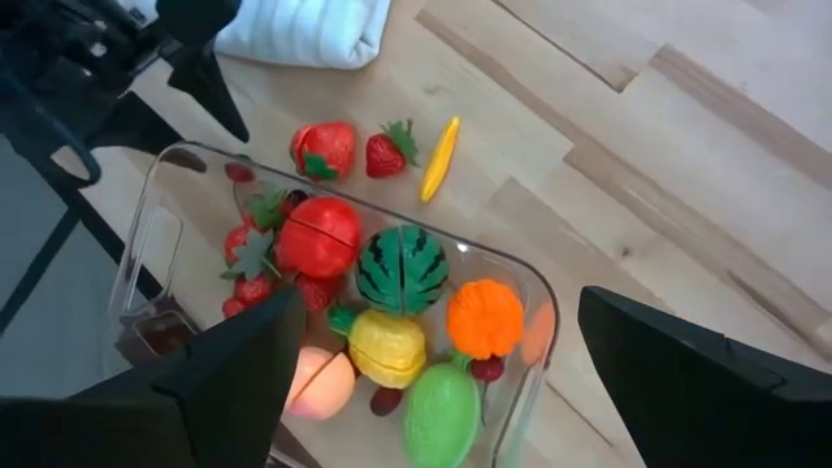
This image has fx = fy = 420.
Let me know whether the watermelon exceeds 0.02 m in width. yes
